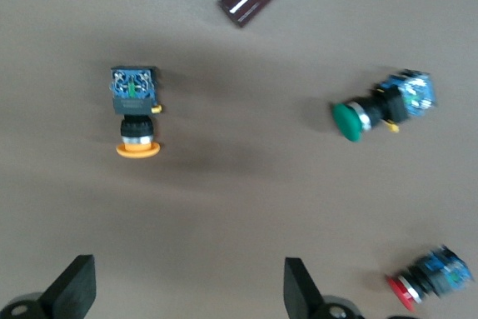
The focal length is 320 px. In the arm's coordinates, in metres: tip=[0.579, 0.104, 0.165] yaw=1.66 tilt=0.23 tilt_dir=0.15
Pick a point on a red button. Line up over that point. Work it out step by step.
Red button: pixel (428, 277)
Spot straight below the gripper: (198, 150)
Gap right in the picture ≈ 0.251 m
Gap up in the picture ≈ -0.146 m
Picture right, in the arm's axes = (cos(yaw), sin(yaw)) = (cos(1.66), sin(1.66)) = (-0.089, 0.996)
Picture up, in the arm's axes = (-sin(yaw), cos(yaw)) = (-0.996, -0.089)
Move = gap right × picture right + gap up × picture up = 0.251 × (-0.089, 0.996) + (-0.146) × (-0.996, -0.089) = (0.123, 0.263) m
Goal = tip + move = (0.579, 0.104) + (0.123, 0.263) = (0.702, 0.367) m
Distance to move = √(0.123² + 0.263²) = 0.290 m
Lined up before moving (within 0.02 m)? 0.290 ≥ 0.02, so no
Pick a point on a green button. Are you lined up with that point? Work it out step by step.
Green button: pixel (378, 108)
Spot straight below the gripper: (198, 150)
Gap right in the picture ≈ 0.159 m
Gap up in the picture ≈ 0.047 m
Picture right, in the arm's axes = (cos(yaw), sin(yaw)) = (cos(1.66), sin(1.66)) = (-0.089, 0.996)
Picture up, in the arm's axes = (-sin(yaw), cos(yaw)) = (-0.996, -0.089)
Move = gap right × picture right + gap up × picture up = 0.159 × (-0.089, 0.996) + 0.047 × (-0.996, -0.089) = (-0.061, 0.154) m
Goal = tip + move = (0.579, 0.104) + (-0.061, 0.154) = (0.518, 0.258) m
Distance to move = √((-0.061)² + 0.154²) = 0.166 m
Lined up (within 0.02 m)? 0.166 ≥ 0.02, so no
